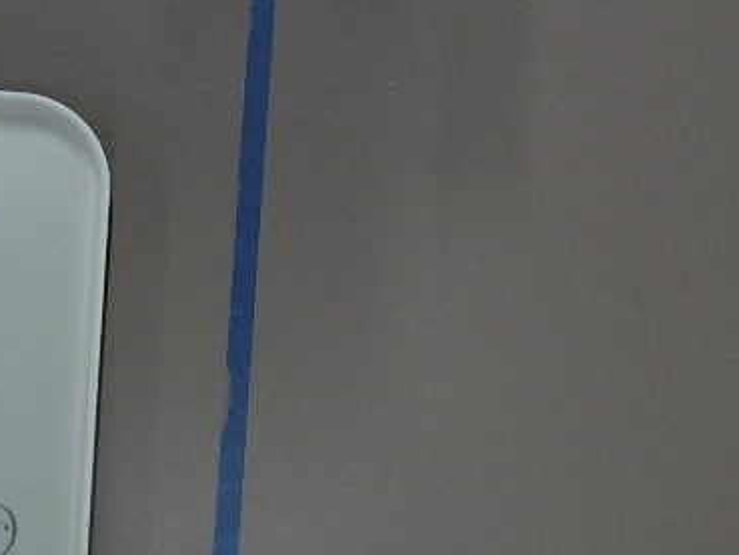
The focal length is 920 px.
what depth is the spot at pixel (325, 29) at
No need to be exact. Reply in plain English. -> The spot at pixel (325, 29) is at a depth of 15 inches.
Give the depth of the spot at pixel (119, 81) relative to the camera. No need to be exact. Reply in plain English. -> The z-distance from the camera to the spot at pixel (119, 81) is 14 inches.
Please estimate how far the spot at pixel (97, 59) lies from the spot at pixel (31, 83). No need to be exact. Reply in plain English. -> Straight-line distance, the spot at pixel (97, 59) to the spot at pixel (31, 83): 1 inch.
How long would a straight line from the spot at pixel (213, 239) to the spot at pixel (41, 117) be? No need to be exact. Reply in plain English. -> The vector from the spot at pixel (213, 239) to the spot at pixel (41, 117) has a length of 3 inches.
